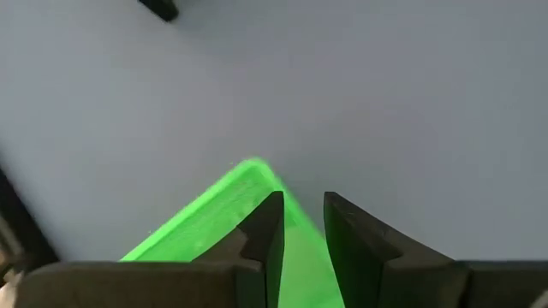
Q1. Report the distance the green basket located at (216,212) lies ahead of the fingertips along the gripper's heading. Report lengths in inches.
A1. Approximately 3.2 in.

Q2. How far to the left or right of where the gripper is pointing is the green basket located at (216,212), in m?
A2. 0.055 m to the left.

